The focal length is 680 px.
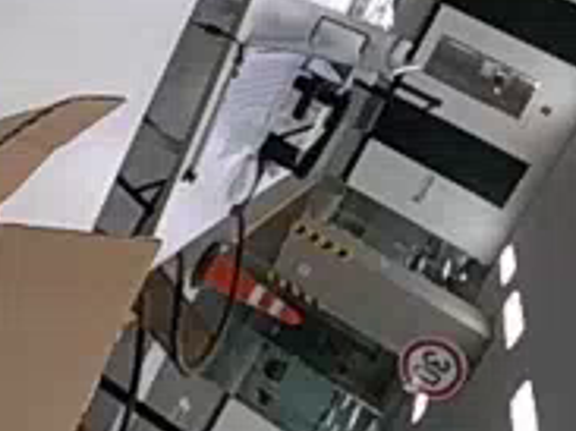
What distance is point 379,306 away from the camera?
27.751ft

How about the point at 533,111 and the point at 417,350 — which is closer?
the point at 417,350

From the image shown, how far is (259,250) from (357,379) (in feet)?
11.148

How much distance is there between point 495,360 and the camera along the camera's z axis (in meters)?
7.443

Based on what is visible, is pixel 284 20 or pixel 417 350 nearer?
pixel 284 20

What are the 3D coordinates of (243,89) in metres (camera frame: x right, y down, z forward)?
(-0.075, -0.213, 1.133)

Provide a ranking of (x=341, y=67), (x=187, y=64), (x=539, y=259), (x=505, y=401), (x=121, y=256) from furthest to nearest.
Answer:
(x=539, y=259), (x=505, y=401), (x=187, y=64), (x=341, y=67), (x=121, y=256)

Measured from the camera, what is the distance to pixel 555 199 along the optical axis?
28.503 feet

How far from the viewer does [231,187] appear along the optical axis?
1.434 meters

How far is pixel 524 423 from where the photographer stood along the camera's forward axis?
5.585 m

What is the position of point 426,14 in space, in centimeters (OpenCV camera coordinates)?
(193.2, -283.6, 947.4)

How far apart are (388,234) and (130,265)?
9.705m

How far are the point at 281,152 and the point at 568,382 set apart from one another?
4442 mm

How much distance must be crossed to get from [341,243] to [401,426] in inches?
120.12

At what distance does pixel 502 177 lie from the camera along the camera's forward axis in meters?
9.655

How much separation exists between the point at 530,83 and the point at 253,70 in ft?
29.744

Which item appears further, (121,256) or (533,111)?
(533,111)

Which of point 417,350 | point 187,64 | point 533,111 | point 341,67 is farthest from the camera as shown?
point 533,111

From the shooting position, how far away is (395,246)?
32.374ft

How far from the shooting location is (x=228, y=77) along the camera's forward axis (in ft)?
3.430

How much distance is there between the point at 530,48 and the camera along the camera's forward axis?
9317mm

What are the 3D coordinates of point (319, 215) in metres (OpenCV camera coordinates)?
(0.422, -0.016, 9.630)

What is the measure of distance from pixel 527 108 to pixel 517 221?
1.567 metres
